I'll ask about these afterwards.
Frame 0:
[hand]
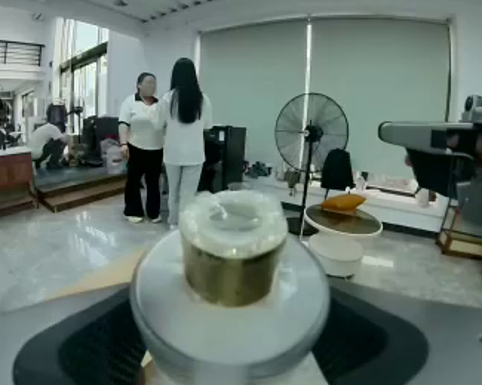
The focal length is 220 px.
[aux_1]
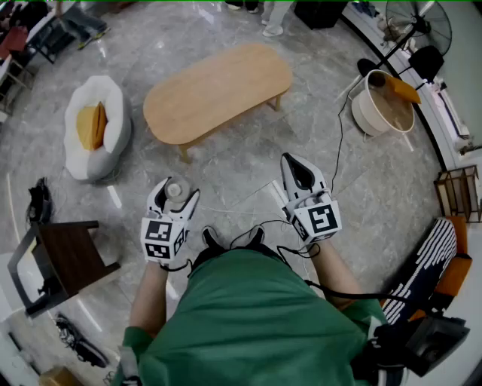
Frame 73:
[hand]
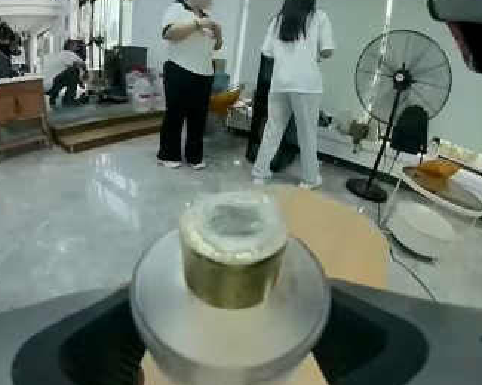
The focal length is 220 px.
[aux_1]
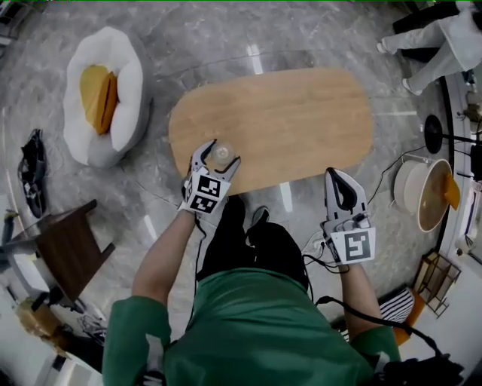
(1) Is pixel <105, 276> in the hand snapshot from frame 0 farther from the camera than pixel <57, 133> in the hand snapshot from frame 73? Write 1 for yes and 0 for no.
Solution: 0
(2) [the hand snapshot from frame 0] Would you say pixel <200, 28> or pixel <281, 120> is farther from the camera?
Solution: Pixel <200, 28>.
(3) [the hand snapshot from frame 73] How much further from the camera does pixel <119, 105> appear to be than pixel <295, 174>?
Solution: Roughly 0.62 meters.
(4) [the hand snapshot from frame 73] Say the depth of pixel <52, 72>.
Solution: Roughly 2.23 meters.
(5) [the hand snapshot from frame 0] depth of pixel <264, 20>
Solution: Roughly 2.62 meters.
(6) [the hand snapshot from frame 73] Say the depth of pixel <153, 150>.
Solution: Roughly 2.31 meters.
